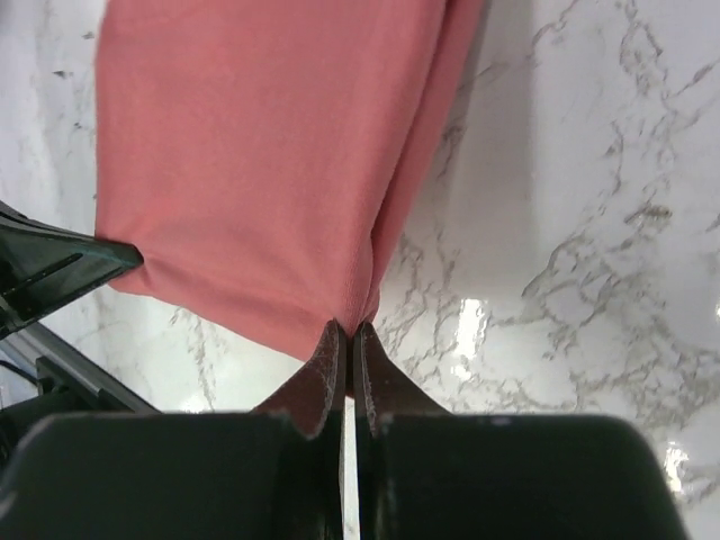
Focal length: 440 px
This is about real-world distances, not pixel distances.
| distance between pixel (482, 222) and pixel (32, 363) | 61.2 centimetres. |
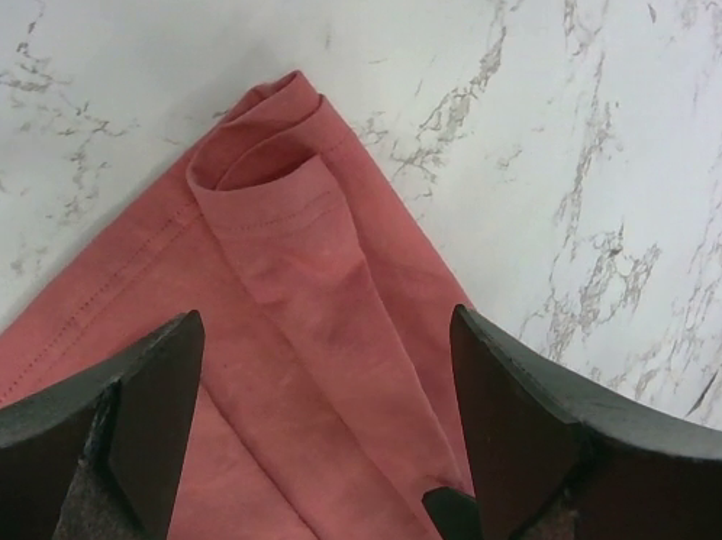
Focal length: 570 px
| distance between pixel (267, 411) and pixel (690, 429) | 17.6 centimetres. |
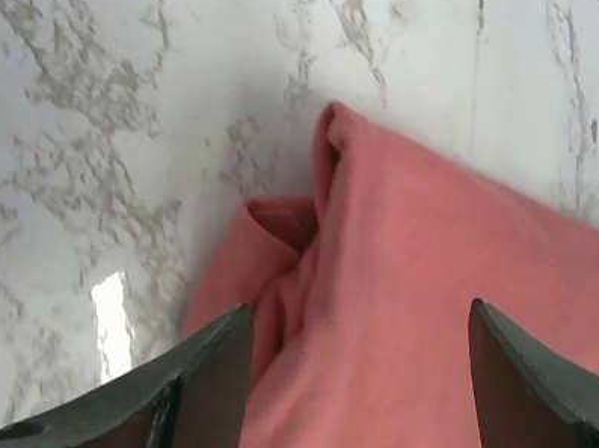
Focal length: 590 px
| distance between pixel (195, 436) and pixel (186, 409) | 0.8 centimetres. |
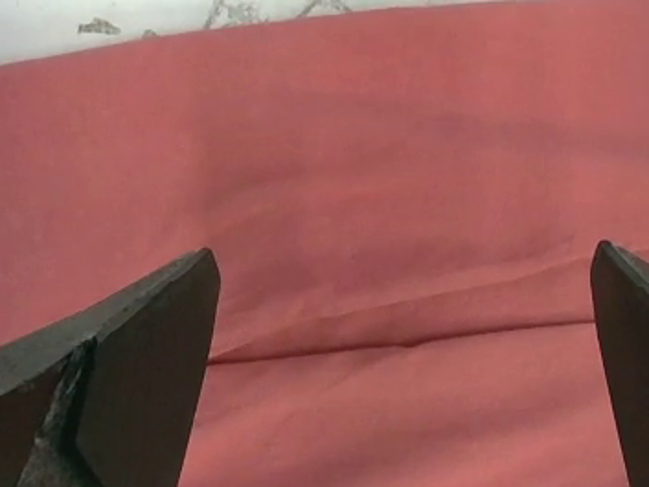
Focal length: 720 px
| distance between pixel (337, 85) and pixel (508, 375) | 14.2 centimetres. |
